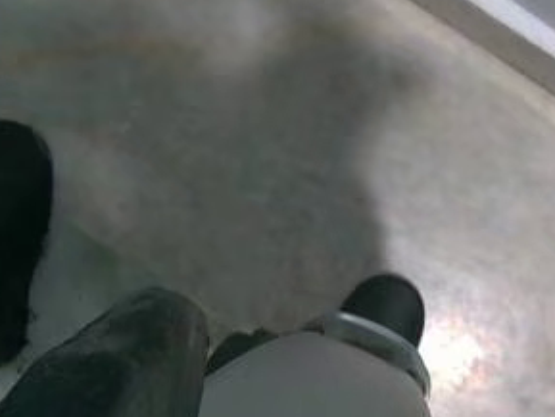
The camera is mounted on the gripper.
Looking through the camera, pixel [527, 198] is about 23.8 in away.
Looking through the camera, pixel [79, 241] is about 25.6 in away.
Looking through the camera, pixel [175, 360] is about 3.4 in away.
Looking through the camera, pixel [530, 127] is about 23.7 in away.
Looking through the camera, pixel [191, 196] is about 25.2 in away.
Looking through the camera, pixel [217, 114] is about 25.0 in away.
